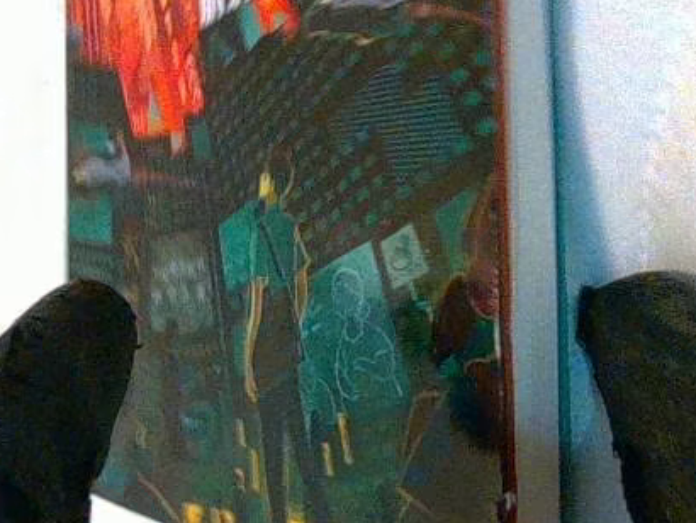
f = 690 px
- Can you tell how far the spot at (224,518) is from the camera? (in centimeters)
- around 15.3 centimeters
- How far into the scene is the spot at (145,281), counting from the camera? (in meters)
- around 0.175 meters
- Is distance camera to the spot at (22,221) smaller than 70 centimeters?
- yes
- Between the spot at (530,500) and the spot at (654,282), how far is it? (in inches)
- around 1.4 inches
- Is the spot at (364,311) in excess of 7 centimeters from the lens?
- yes
